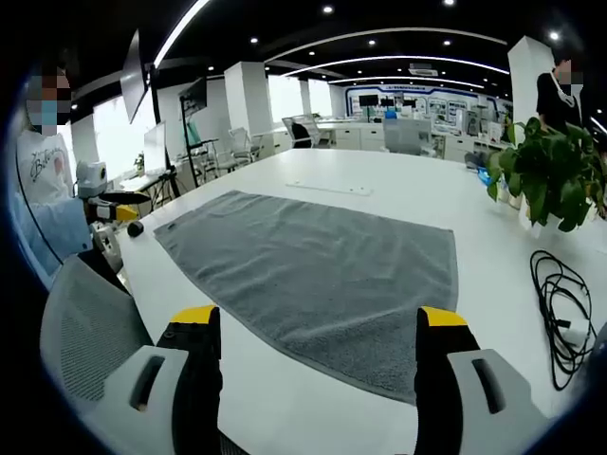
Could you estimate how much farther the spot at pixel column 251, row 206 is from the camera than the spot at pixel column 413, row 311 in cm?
around 33.1 cm
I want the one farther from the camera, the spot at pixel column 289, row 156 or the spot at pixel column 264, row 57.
the spot at pixel column 264, row 57
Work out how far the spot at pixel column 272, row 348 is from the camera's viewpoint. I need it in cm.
around 19.8 cm
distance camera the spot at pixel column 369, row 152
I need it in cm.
around 102.5 cm
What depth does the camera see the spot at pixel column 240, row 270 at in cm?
around 31.9 cm
